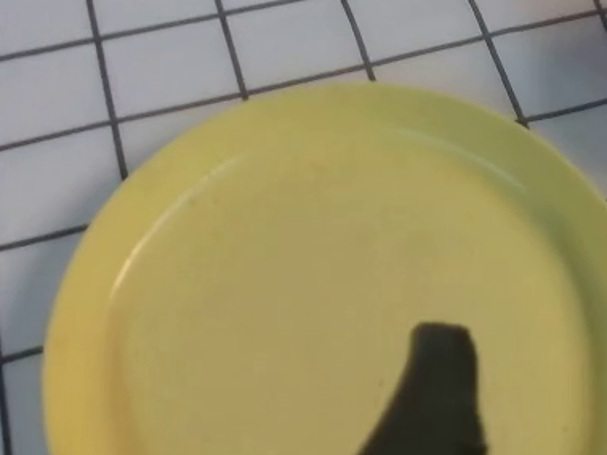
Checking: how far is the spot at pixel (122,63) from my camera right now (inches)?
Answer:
14.7
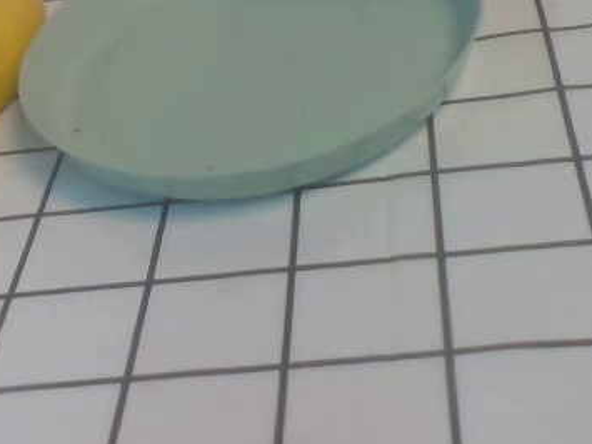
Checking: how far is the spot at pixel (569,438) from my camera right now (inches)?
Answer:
10.6
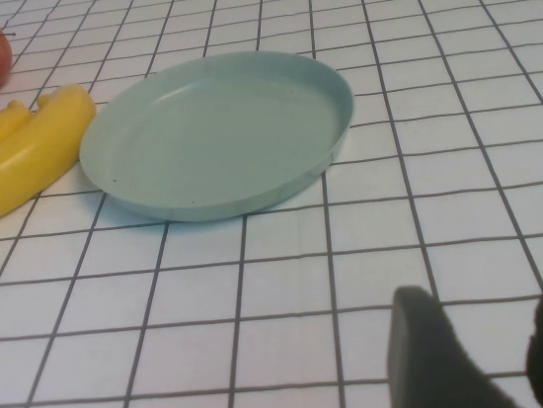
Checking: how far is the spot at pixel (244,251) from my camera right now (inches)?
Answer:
13.5
